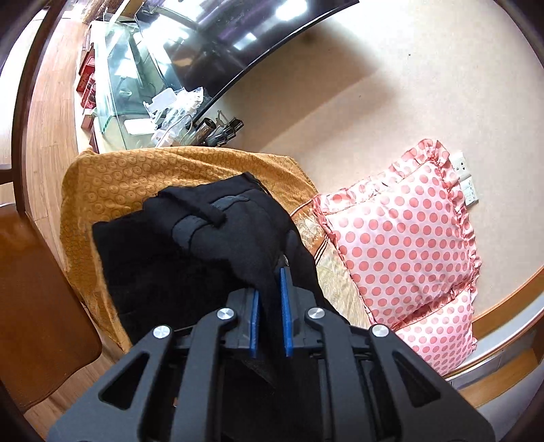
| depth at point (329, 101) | 57.6 cm |
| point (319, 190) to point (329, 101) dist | 30.1 cm |
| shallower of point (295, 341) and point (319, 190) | point (295, 341) |
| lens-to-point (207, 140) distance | 67.4 cm |
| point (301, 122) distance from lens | 63.6 cm |
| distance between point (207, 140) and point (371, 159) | 54.9 cm |
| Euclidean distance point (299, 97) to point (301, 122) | 9.6 cm |
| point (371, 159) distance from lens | 57.1 cm |
